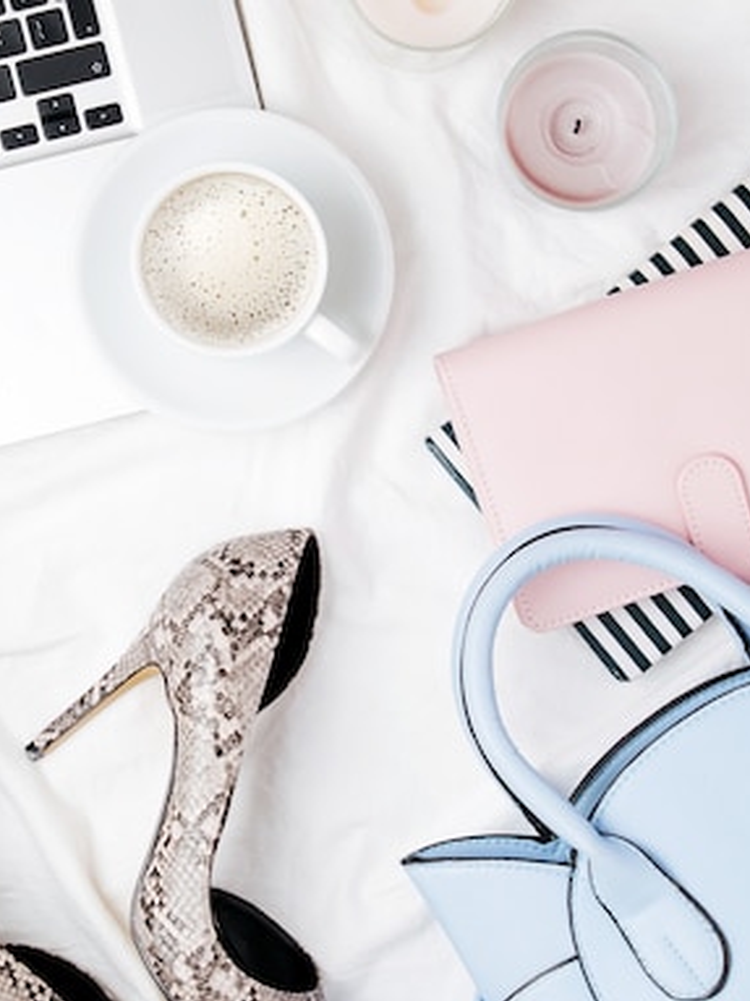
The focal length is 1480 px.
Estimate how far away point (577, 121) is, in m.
0.75
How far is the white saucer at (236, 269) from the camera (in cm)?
71.8
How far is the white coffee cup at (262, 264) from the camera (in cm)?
69.3
